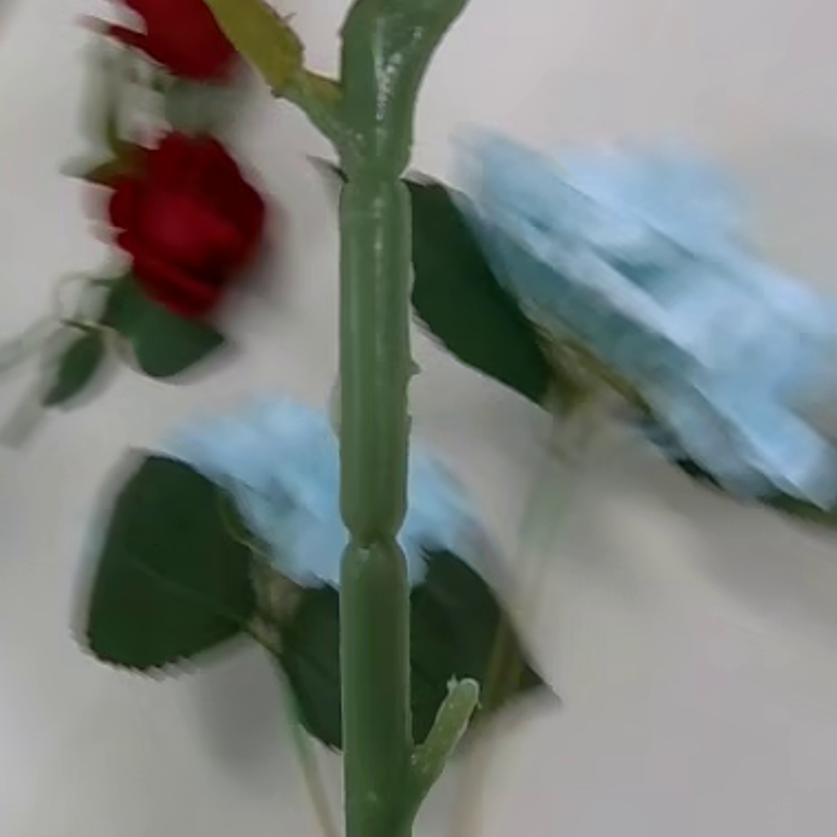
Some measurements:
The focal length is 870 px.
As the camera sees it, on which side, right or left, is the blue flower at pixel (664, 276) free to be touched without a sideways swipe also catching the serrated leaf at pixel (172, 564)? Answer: right
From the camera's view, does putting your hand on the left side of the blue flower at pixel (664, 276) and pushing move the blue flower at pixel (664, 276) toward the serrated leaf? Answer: no
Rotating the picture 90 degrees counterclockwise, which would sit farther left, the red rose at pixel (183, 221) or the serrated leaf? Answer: the red rose
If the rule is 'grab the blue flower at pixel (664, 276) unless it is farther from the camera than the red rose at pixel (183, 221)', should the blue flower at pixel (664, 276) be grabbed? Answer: yes
